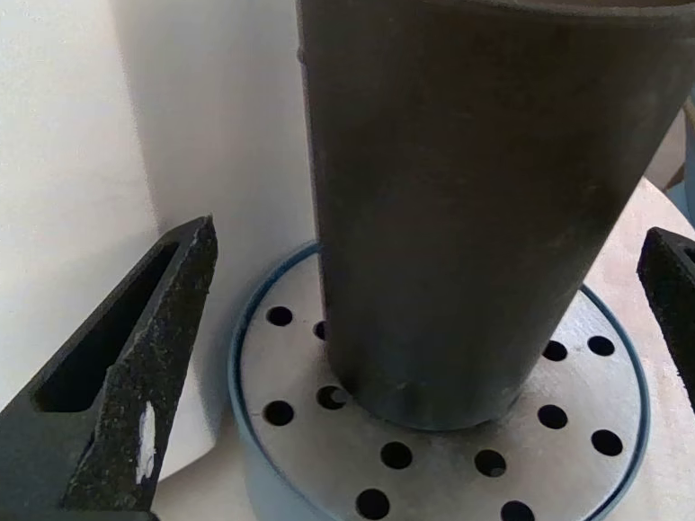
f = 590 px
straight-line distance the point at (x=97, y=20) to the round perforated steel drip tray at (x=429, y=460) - 4.9 inches
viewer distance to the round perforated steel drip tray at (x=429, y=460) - 6.0 inches
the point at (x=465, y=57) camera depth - 3.1 inches
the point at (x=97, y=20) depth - 3.9 inches
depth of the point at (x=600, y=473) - 6.0 inches
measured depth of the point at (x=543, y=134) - 3.4 inches
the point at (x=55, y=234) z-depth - 4.5 inches
